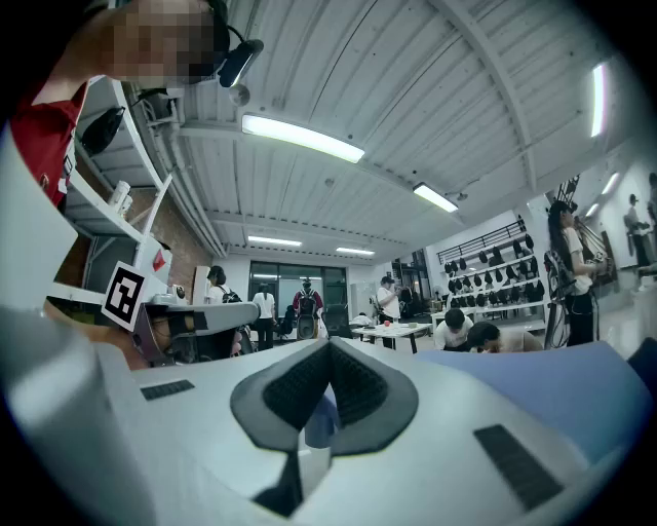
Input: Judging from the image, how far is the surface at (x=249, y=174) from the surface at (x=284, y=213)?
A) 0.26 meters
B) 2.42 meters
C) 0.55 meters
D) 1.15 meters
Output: D
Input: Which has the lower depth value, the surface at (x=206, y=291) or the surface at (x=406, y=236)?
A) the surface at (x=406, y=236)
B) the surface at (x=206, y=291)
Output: B
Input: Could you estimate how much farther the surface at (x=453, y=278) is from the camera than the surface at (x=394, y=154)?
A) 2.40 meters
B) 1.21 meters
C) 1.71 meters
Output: B
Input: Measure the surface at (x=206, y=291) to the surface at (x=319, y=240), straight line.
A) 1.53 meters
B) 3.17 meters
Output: B
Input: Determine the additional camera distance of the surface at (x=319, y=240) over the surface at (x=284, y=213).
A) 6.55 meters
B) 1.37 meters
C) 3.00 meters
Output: B
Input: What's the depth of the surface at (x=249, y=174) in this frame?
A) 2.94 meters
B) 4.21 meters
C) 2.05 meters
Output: C
